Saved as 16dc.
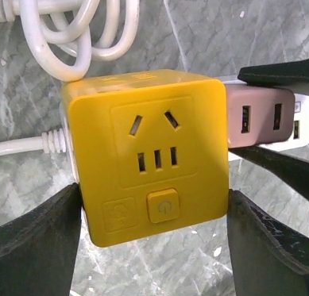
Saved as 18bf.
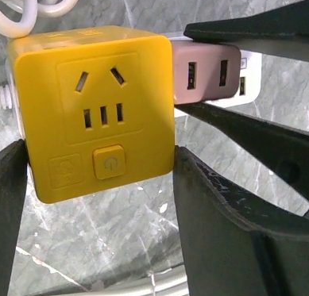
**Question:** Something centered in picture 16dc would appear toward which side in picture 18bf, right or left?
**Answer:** left

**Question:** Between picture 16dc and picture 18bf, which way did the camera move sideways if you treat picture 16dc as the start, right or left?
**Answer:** right

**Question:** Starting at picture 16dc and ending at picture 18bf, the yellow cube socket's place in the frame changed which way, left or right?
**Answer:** left

